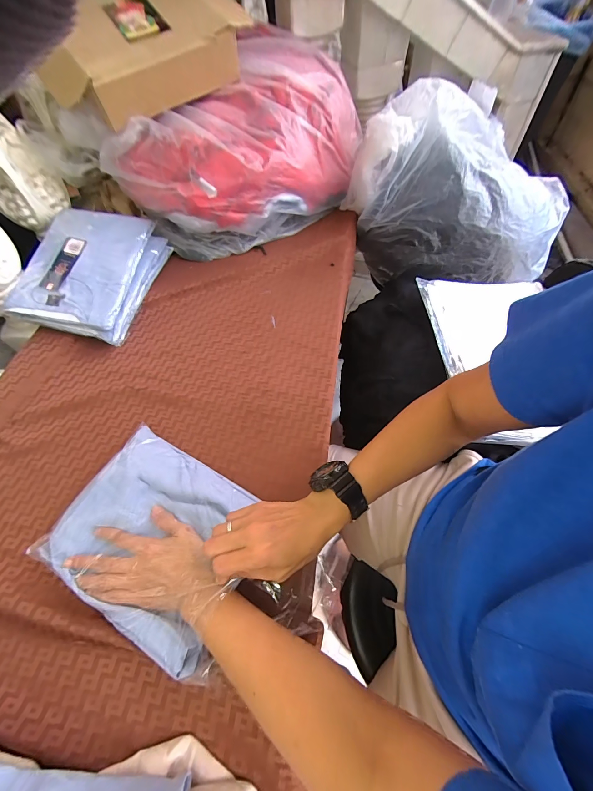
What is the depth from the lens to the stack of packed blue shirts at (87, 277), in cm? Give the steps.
Edge pixels: (121, 215), (58, 331)
True span across the view ≈ 27.6 cm
Span in the image = √((121 - 58)² + (331 - 215)²) = 132 px
Focal length ≈ 290 px
Depth = focal length · true span / span in the image = 290 · 27.6 / 132 = 60.6 cm
